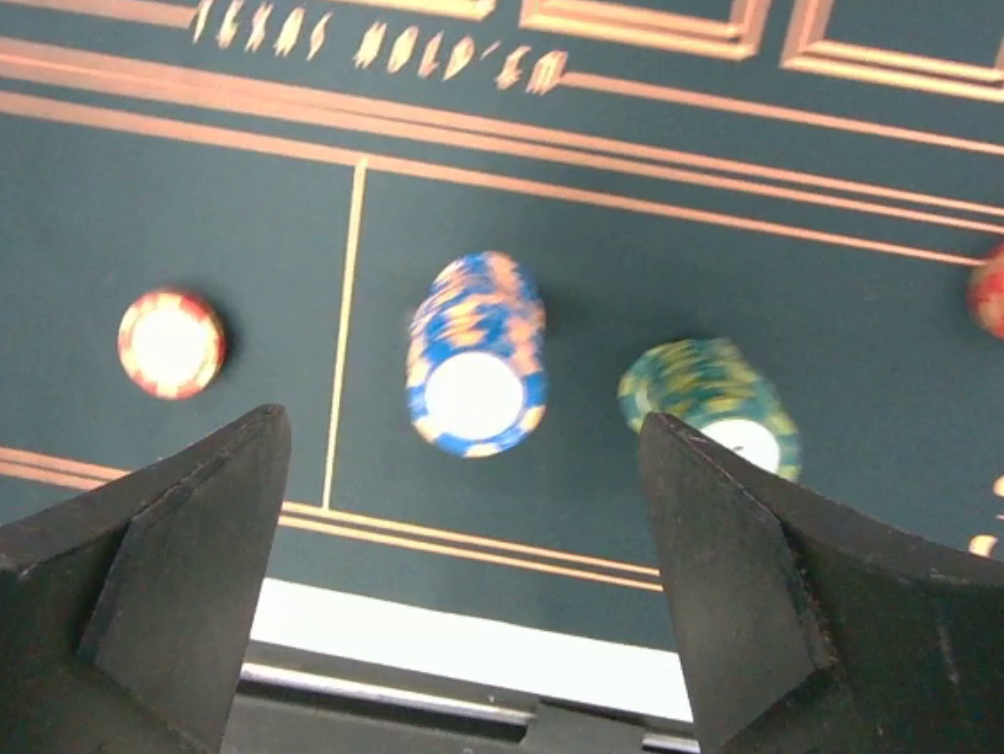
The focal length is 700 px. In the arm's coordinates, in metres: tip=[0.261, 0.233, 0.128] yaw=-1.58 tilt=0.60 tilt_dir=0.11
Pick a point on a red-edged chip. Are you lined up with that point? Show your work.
Red-edged chip: at (171, 335)
Spot straight below the gripper: (483, 343)
Error right in the picture: about -0.123 m
Error up in the picture: about -0.014 m
Picture right, in the arm's axes = (cos(yaw), sin(yaw)) = (cos(-1.58), sin(-1.58)) = (-0.009, -1.000)
Picture up, in the arm's axes = (-sin(yaw), cos(yaw)) = (1.000, -0.009)
Move = error right * picture right + error up * picture up = -0.123 * (-0.009, -1.000) + (-0.014) * (1.000, -0.009) = (-0.013, 0.123) m
Goal = tip + move = (0.261, 0.233) + (-0.013, 0.123) = (0.248, 0.356) m
Distance to move = sqrt((-0.013)^2 + 0.123^2) = 0.124 m
Lined up (within 0.02 m)? 0.124 >= 0.02, so no
